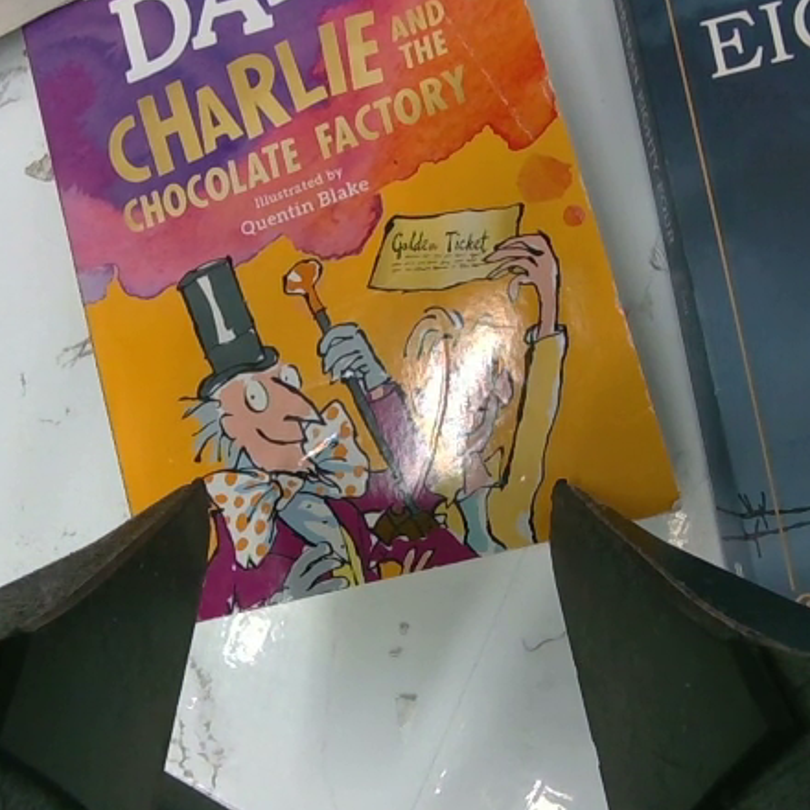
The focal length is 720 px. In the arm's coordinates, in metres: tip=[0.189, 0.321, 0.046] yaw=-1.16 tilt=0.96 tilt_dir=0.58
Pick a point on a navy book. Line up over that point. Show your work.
Navy book: pixel (809, 89)
Where the gripper would land: (395, 501)
Gap right in the image ≈ 0.091 m
Gap up in the image ≈ 0.086 m
Image right, in the arm's axes = (cos(yaw), sin(yaw)) = (cos(-1.16), sin(-1.16)) = (0.399, -0.917)
Image up, in the arm's axes = (-sin(yaw), cos(yaw)) = (0.917, 0.399)
Move = gap right × image right + gap up × image up = 0.091 × (0.399, -0.917) + 0.086 × (0.917, 0.399) = (0.115, -0.049) m
New position = tip + move = (0.189, 0.321) + (0.115, -0.049) = (0.304, 0.272) m
Length of the move = √(0.115² + (-0.049)²) = 0.125 m
Lined up before moving (within 0.02 m)? 0.125 ≥ 0.02, so no
